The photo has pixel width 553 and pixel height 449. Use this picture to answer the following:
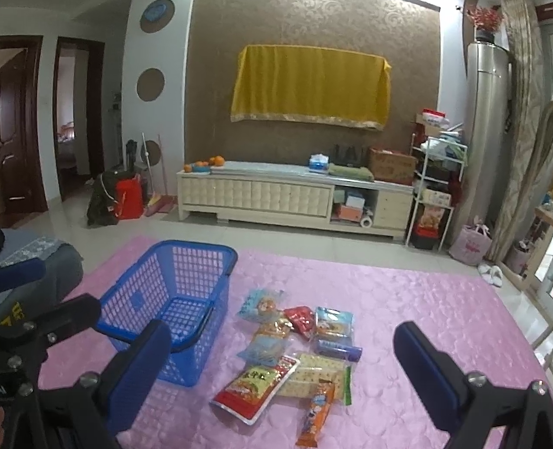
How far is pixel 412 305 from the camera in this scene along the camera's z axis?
1.741ft

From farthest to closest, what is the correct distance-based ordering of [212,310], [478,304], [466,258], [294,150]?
[294,150]
[466,258]
[478,304]
[212,310]

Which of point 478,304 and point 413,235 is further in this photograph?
point 413,235

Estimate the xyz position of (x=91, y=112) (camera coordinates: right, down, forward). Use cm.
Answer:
(-250.6, -157.6, 272.5)

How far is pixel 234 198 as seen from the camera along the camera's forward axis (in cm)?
185.2

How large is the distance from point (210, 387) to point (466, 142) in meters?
2.075

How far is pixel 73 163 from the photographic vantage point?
3.224 m

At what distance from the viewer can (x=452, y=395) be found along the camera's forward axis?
0.055m

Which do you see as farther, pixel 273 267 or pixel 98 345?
pixel 273 267

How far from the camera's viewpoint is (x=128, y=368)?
67mm

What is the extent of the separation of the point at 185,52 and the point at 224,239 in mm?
1559

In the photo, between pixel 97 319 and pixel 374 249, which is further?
pixel 374 249

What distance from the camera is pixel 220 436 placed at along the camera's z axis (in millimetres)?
259

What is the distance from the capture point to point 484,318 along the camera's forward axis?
465 millimetres

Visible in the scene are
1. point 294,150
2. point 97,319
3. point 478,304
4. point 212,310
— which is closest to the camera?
point 97,319

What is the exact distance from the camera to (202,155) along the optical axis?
6.976 ft

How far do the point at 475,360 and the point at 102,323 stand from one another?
0.640m

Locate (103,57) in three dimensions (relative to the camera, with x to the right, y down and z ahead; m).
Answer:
(-2.261, -2.245, 2.386)

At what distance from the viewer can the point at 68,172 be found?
10.331ft

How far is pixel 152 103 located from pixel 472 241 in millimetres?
2721

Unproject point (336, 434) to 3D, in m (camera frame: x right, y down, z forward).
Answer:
(0.081, 0.284, 0.269)

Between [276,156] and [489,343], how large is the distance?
6.184ft

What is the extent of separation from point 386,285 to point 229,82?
187.5 centimetres
